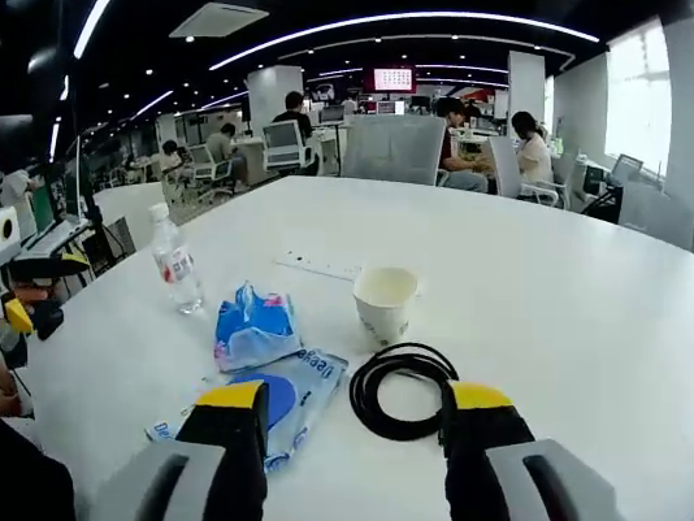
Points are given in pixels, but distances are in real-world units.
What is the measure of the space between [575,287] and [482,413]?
1.606 feet

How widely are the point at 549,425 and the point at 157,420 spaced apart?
0.44 meters

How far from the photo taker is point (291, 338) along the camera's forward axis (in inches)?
11.60

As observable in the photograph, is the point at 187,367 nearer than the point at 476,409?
No

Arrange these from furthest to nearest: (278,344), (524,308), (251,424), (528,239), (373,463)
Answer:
(528,239), (524,308), (278,344), (373,463), (251,424)

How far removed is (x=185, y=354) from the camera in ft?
1.06

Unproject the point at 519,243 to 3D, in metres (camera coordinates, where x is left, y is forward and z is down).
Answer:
(-0.395, 0.541, -0.040)

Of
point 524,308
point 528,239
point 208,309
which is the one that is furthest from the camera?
point 528,239

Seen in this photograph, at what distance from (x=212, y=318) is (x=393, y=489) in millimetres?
345

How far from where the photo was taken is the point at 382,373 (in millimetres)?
286

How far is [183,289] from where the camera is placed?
377mm

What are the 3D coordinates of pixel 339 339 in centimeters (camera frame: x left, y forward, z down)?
(0.9, 34.5, 10.3)

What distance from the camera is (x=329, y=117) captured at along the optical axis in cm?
373.2

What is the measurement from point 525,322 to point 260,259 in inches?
19.45

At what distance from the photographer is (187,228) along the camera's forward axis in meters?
0.74

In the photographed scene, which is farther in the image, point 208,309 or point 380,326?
point 208,309

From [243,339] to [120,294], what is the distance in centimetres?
42.3

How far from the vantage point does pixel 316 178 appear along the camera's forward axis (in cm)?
110.1

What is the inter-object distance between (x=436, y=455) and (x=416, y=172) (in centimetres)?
99.6

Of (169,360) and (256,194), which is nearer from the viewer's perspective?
(169,360)

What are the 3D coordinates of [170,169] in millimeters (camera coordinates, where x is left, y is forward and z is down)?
(2880, 3643, -1499)

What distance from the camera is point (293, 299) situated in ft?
1.39

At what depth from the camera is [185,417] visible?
0.767 feet
